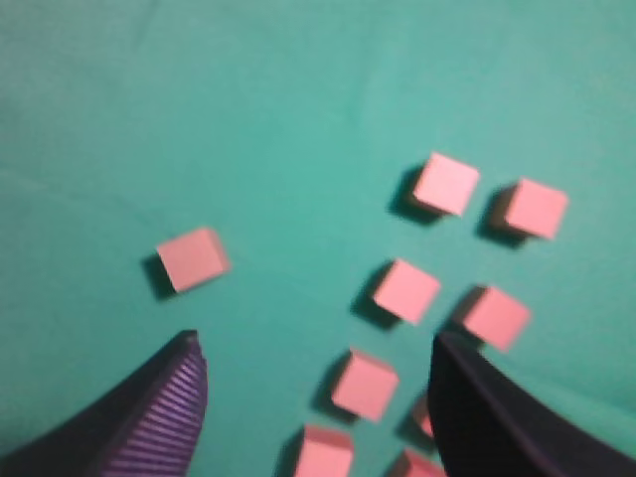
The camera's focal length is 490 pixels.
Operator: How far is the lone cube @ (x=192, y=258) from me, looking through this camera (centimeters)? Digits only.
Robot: 28.9
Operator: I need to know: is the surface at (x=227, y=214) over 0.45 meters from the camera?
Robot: No
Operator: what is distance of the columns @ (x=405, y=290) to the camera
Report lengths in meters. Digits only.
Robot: 0.292
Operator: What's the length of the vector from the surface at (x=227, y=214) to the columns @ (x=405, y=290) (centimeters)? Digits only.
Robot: 12.5
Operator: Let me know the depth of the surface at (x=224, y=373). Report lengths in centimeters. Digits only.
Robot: 31.6
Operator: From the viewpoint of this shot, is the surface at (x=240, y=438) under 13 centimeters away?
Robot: No
